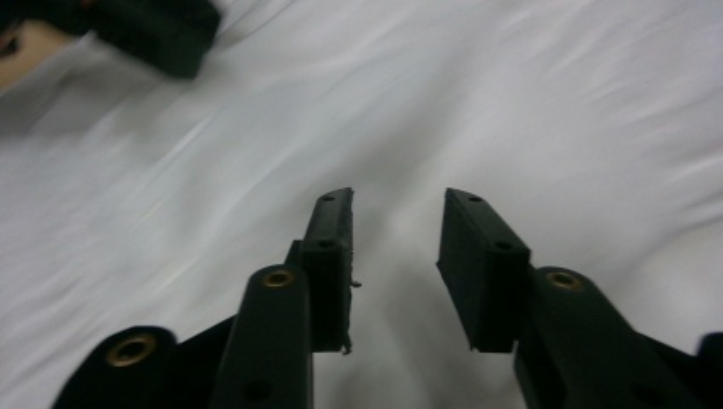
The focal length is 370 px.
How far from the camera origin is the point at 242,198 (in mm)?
189

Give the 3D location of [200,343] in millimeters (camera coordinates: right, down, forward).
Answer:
(-28, 24, 64)

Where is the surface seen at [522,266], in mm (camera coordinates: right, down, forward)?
(32, 12, 73)

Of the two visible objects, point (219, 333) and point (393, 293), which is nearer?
point (219, 333)

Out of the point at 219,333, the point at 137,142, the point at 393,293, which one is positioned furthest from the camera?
the point at 137,142

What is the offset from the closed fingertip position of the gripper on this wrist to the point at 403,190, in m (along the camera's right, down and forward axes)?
(0.011, -0.013, 0.064)

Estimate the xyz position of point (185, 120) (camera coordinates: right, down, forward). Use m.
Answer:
(-0.108, -0.051, 0.226)

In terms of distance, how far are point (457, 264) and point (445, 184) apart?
0.09m

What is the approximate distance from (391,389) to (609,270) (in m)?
0.10

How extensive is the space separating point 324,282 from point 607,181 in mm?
149

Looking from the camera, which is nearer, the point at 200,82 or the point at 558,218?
the point at 558,218

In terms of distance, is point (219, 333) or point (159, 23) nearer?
point (219, 333)

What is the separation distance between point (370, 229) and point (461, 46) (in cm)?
13.2

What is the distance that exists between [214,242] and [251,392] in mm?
143

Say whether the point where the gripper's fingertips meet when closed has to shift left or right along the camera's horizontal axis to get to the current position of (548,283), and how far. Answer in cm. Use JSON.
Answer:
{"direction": "right", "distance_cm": 2.6}

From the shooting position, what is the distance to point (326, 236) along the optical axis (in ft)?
0.27

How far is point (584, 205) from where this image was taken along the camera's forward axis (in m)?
0.16

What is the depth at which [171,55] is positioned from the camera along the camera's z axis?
21.7cm

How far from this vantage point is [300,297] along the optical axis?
2.61 inches

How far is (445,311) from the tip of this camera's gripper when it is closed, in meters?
0.06

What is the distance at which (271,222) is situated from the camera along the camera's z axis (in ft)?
0.59

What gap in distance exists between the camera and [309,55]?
0.24m

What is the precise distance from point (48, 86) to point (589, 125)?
0.35 m

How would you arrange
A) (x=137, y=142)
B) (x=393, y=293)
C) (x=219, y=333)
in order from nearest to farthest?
(x=219, y=333) < (x=393, y=293) < (x=137, y=142)

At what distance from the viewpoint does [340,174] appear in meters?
0.19

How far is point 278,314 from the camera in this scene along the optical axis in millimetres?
62

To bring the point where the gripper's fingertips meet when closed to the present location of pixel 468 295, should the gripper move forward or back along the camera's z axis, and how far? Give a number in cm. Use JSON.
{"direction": "back", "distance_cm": 2.9}
